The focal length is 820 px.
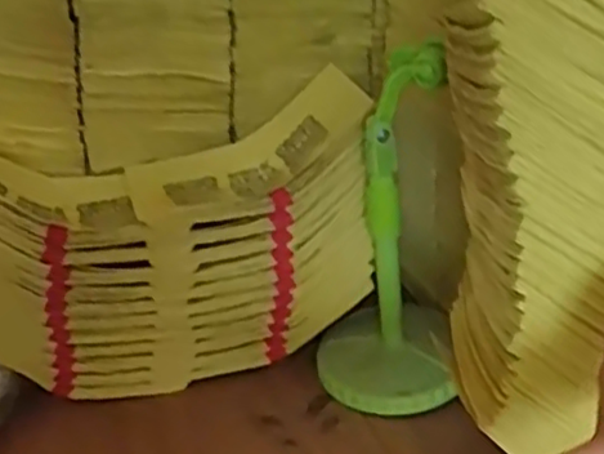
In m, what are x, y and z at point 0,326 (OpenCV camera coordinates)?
(-0.221, 0.073, 0.603)

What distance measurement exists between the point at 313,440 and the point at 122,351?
0.16m

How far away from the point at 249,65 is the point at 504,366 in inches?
14.84

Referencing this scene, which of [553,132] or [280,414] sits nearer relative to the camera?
[553,132]

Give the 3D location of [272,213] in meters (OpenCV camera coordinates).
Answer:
(-0.022, -0.010, 0.622)

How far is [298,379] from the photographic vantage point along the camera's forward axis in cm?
65.7

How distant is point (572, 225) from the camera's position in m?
0.43

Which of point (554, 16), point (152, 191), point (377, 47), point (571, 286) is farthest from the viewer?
point (377, 47)

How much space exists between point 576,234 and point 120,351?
35.5 centimetres

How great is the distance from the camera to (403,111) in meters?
0.66

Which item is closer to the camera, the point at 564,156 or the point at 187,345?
the point at 564,156

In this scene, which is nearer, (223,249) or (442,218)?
(223,249)

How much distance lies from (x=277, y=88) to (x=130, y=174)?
6.01 inches

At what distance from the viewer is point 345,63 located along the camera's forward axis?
0.75 metres

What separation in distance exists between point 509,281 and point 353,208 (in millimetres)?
201

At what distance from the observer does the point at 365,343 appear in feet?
2.18

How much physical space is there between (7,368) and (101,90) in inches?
9.39

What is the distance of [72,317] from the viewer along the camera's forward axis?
0.61 meters

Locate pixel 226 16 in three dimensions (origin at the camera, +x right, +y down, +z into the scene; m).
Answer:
(-0.067, -0.185, 0.725)

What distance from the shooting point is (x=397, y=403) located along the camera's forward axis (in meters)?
0.63

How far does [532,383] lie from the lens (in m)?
0.47

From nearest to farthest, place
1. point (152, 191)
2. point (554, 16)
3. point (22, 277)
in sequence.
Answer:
point (554, 16), point (22, 277), point (152, 191)

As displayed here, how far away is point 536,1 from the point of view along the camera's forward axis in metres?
0.40
